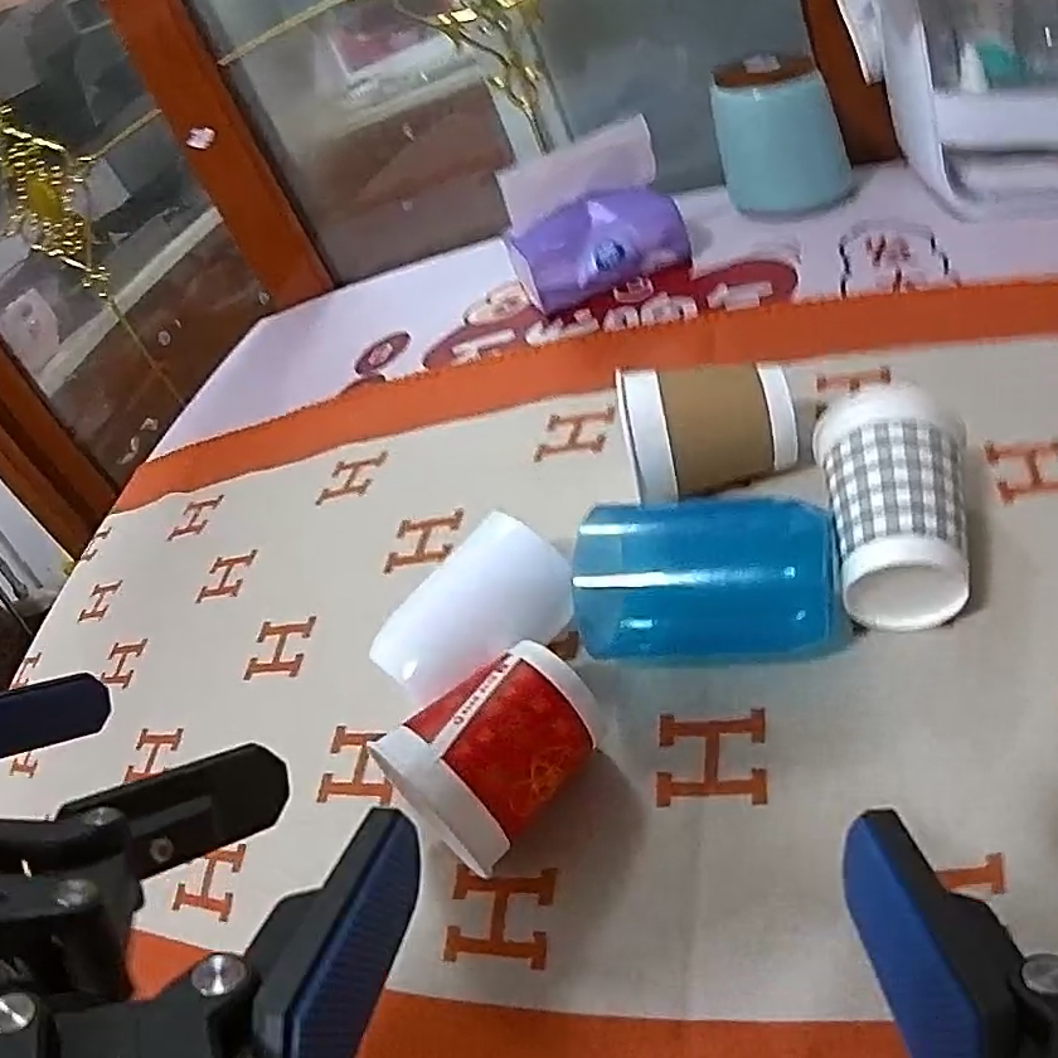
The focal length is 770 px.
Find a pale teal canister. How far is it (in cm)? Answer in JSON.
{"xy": [786, 163], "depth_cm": 55.5}
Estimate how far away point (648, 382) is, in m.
0.371
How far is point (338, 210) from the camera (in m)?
0.760
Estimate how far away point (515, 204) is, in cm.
52.4
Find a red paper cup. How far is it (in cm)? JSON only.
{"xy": [505, 737], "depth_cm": 27.9}
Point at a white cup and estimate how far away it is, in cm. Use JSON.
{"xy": [499, 595], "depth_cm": 33.3}
